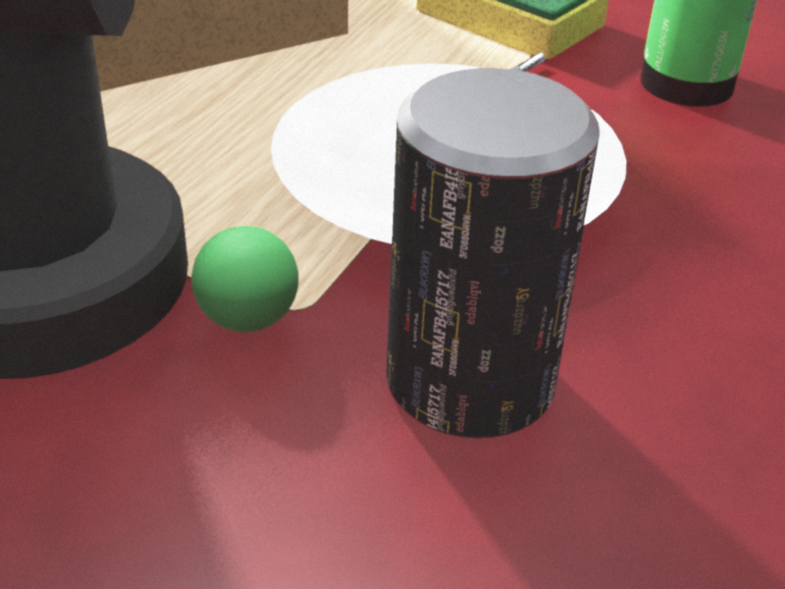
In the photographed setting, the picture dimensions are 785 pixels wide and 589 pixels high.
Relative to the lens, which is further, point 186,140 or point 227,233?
point 186,140

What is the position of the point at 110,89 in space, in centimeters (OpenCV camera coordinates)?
(-15.4, -11.2, 60.5)

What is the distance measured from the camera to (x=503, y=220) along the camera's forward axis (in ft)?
1.13

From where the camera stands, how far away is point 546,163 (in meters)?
0.34

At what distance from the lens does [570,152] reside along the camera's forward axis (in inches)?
13.46

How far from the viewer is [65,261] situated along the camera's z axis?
42.8 centimetres

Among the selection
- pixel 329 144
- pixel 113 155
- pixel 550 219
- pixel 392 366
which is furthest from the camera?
pixel 329 144

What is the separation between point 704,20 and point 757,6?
163 millimetres

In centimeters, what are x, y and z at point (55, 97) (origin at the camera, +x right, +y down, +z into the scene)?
(-11.9, -6.9, 39.1)

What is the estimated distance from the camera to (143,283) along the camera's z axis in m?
0.43

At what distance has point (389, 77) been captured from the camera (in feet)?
1.95

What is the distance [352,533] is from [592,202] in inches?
8.21

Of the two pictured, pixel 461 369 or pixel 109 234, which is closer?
pixel 461 369

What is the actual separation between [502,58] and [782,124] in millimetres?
161

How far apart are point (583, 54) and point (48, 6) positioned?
386 mm

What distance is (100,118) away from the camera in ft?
1.40

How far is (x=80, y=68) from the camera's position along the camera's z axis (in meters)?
0.40
